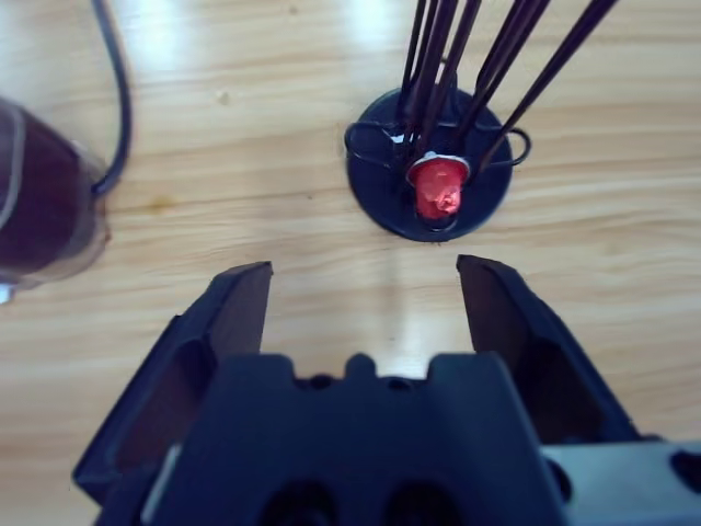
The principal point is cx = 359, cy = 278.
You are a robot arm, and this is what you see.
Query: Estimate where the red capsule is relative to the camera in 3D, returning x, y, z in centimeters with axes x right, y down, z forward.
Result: 4.4, -4.9, 18.1
